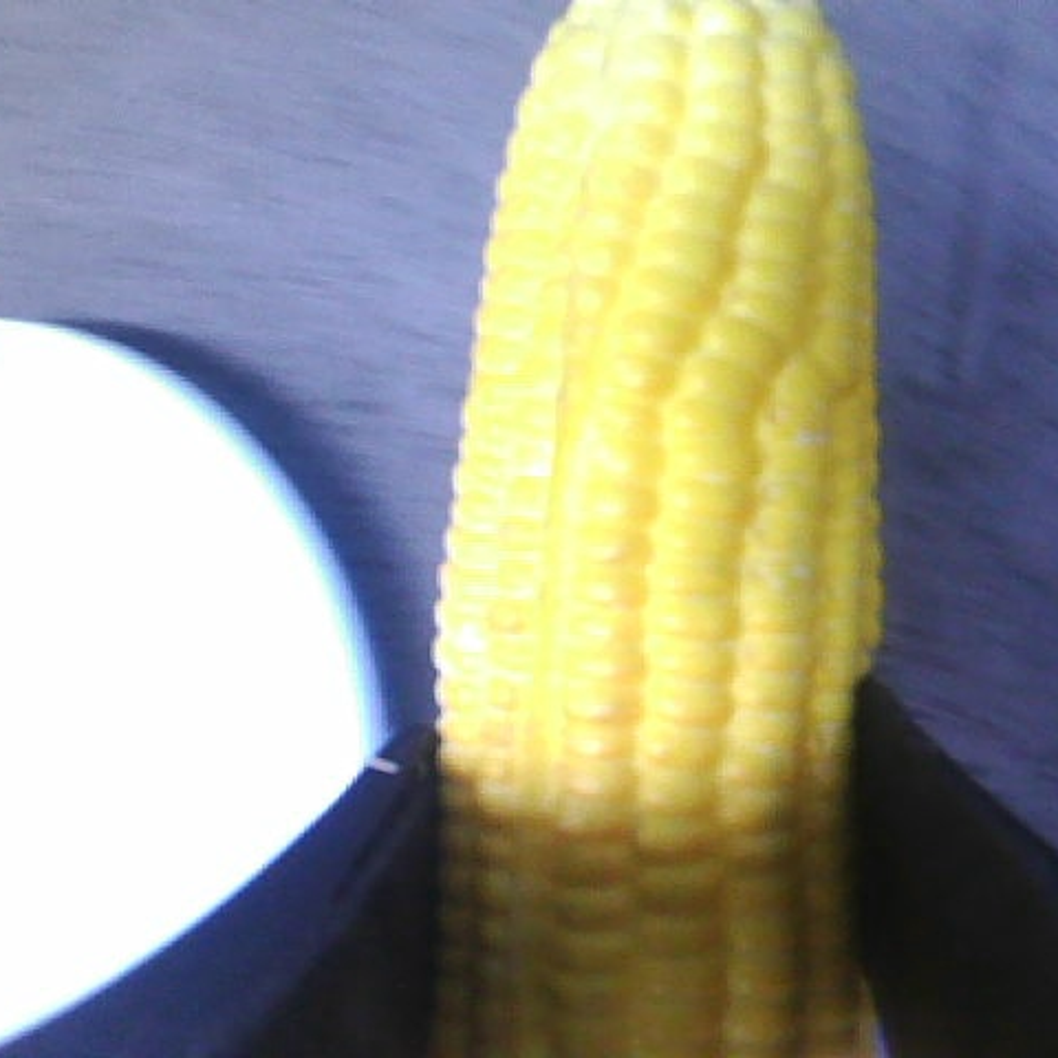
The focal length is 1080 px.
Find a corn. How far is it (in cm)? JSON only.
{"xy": [662, 571], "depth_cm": 10.1}
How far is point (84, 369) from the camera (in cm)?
21.8
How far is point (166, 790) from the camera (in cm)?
21.8
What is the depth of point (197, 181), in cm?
23.9
